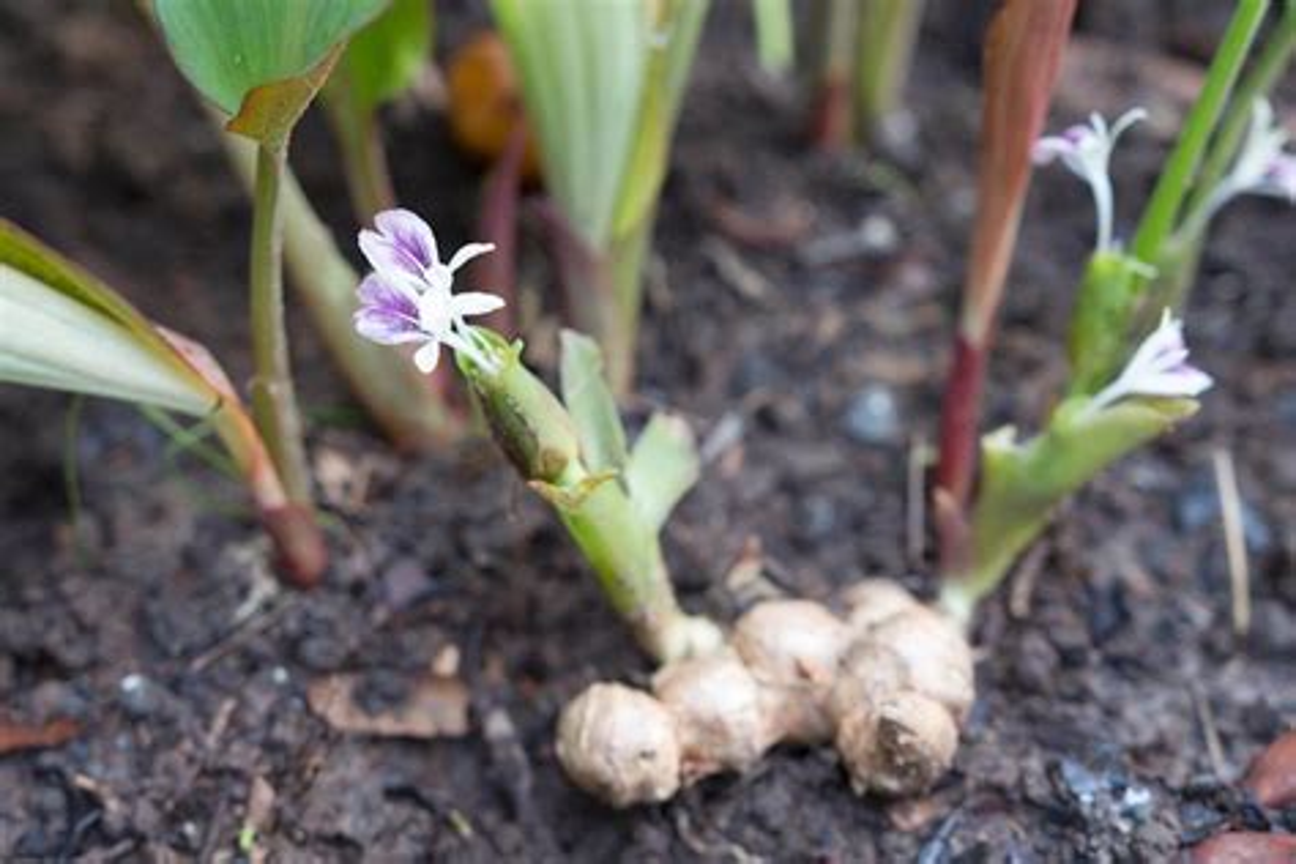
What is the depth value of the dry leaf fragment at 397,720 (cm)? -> 40.7 cm from the camera.
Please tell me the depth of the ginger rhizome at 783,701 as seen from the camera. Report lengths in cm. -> Somewhere near 38.4 cm.
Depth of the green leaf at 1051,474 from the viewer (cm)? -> Roughly 39.3 cm.
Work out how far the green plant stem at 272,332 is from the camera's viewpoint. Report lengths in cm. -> 37.8 cm.
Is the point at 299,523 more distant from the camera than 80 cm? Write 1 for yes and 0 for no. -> 0
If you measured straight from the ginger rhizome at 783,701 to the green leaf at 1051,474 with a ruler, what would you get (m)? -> It's about 0.063 m.
